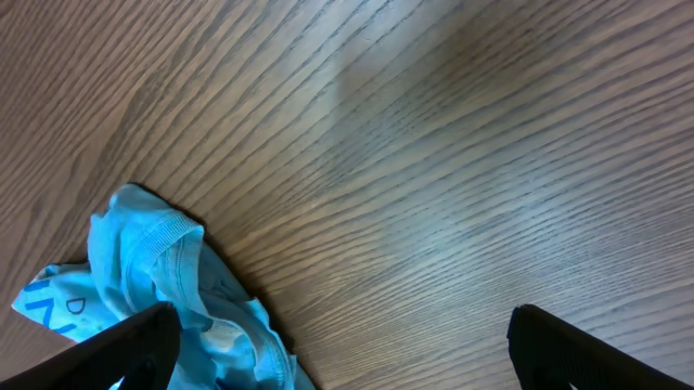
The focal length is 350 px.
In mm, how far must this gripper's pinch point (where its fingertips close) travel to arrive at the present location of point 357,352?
228

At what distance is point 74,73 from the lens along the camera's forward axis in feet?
0.739

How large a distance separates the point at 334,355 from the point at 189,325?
0.406 ft

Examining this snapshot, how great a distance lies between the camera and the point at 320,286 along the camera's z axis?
10.64 inches

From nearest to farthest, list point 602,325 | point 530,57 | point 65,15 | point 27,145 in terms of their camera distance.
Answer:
point 530,57, point 65,15, point 602,325, point 27,145

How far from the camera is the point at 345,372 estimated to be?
0.314 metres

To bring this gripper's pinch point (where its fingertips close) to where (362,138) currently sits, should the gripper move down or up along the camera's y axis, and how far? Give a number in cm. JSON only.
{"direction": "up", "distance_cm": 6.8}

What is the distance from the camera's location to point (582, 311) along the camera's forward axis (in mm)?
234

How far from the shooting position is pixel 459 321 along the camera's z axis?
0.259 metres

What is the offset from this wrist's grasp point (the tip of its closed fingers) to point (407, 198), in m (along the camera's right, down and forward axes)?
(0.040, -0.032, 0.126)

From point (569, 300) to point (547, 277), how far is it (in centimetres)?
2.5

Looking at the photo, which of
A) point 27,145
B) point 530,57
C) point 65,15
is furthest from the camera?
point 27,145

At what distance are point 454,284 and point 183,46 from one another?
230 mm

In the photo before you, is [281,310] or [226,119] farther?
[281,310]

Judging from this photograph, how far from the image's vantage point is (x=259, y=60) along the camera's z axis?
0.649ft

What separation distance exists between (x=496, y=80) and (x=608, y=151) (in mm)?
71

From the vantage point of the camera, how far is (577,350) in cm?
6.8

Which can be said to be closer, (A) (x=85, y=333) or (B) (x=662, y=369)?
(B) (x=662, y=369)

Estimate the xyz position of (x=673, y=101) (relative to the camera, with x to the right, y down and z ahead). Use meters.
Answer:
(0.159, -0.044, 0.168)

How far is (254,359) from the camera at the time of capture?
0.931 feet

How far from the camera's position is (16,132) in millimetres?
258

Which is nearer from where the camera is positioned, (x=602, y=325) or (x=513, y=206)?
(x=513, y=206)

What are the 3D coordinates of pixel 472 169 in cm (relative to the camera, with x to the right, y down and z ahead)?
(7.4, -1.4, 20.3)

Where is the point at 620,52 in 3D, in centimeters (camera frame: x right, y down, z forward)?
(12.9, -6.6, 16.3)

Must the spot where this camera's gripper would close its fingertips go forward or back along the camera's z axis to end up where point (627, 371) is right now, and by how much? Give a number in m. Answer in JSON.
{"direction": "back", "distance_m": 0.036}

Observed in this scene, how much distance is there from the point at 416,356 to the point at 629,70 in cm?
24.0

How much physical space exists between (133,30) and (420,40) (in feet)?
0.540
